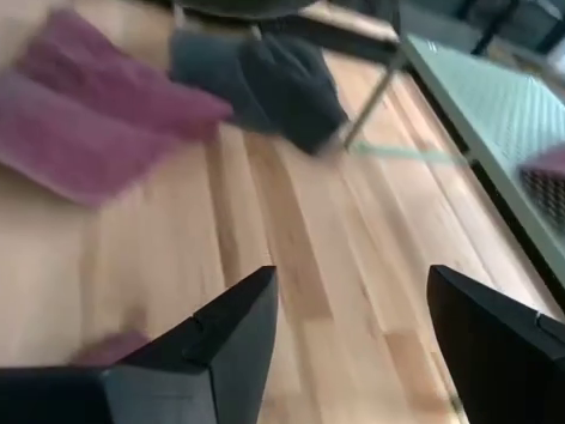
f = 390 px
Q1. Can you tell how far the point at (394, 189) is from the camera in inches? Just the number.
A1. 18.5

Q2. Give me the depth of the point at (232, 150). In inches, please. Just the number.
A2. 16.3

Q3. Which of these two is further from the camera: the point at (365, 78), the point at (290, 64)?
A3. point at (365, 78)

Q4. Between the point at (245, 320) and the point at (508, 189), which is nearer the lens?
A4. point at (245, 320)

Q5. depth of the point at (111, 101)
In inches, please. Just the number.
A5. 12.8

